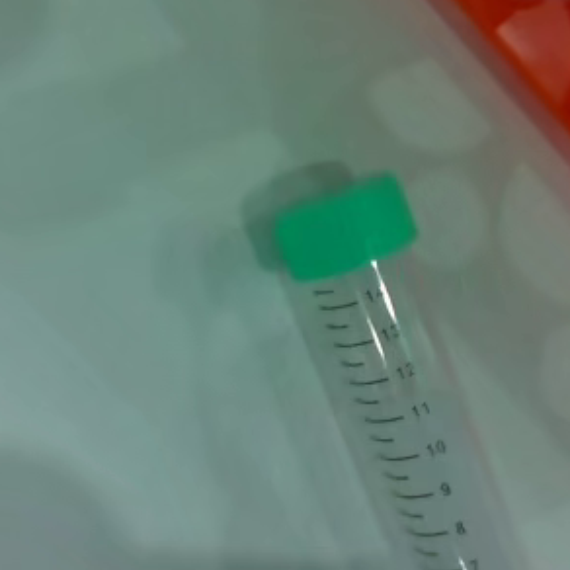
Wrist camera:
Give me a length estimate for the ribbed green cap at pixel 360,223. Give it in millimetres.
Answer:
Around 20mm, longest side.
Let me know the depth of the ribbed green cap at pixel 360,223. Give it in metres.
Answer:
Approximately 0.167m.
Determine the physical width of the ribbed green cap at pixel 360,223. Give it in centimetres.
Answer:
I'd say 1.1cm.
